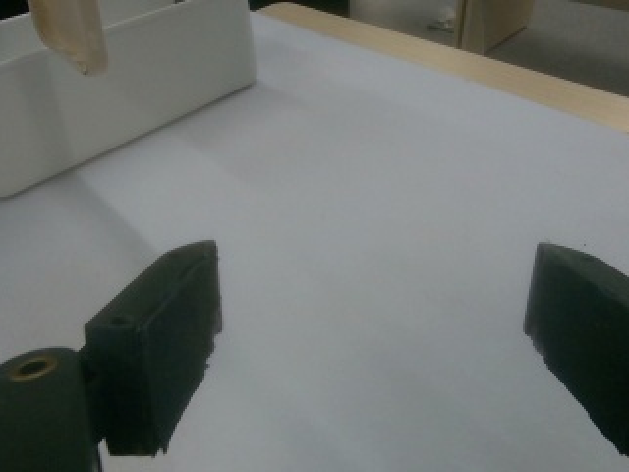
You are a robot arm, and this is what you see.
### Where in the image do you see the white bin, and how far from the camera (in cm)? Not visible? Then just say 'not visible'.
[87, 89], 34.0 centimetres

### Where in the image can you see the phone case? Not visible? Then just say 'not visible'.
not visible

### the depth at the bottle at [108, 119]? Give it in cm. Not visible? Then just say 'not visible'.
not visible

